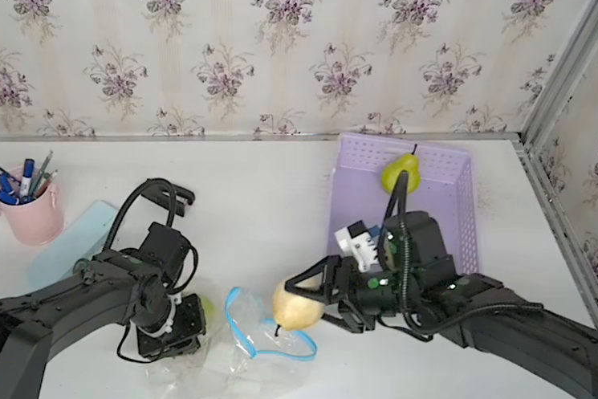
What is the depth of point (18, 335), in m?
0.479
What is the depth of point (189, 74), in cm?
115.6
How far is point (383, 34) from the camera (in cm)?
110.3
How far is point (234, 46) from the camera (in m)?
1.116
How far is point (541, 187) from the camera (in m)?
1.205
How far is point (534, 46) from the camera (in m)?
1.102
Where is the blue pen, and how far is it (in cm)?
(29, 164), 101.7 cm
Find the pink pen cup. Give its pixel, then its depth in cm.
(37, 220), 102.8 cm
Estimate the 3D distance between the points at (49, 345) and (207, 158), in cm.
76.2
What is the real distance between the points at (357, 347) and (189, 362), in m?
0.238
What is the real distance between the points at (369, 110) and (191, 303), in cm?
61.5
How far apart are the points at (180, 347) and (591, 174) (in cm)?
83.0
